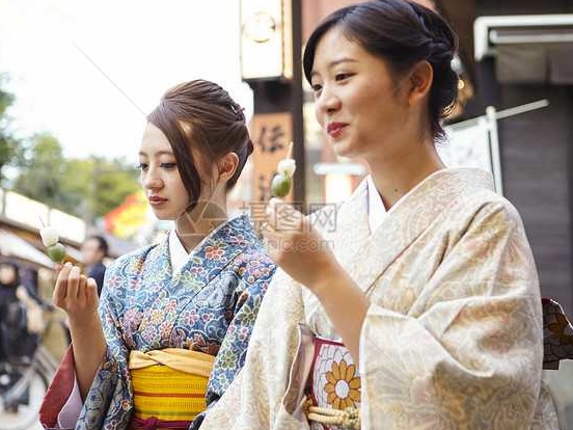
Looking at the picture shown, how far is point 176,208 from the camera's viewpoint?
7.56 feet

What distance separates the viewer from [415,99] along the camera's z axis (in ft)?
5.91

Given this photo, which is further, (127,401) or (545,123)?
(545,123)

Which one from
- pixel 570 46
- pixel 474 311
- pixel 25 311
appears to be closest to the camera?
pixel 474 311

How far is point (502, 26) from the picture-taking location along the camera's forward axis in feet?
21.2

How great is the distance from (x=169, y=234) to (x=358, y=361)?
3.64 ft

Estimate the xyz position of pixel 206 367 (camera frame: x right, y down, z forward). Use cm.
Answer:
(-23, 44, 217)

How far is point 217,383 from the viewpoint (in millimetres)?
2088

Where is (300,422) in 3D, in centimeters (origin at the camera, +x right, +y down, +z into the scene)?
(3, 49, 178)

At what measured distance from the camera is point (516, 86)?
667 cm

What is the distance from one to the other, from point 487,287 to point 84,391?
133 centimetres

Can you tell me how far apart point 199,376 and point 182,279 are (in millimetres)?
305

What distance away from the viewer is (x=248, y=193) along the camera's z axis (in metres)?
11.7

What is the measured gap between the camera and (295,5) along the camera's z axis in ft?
25.5

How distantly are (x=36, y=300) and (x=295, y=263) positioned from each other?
27.1 feet

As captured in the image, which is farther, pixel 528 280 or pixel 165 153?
pixel 165 153

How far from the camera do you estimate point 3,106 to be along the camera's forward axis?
576 inches

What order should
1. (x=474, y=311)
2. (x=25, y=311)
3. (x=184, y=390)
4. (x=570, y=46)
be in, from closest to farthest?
(x=474, y=311) → (x=184, y=390) → (x=570, y=46) → (x=25, y=311)

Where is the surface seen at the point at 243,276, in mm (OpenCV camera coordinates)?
(-131, 187, 2281)

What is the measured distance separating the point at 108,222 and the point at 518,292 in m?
34.4

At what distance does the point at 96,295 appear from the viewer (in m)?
2.10

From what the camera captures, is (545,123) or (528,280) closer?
(528,280)

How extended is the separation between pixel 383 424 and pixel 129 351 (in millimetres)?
1106
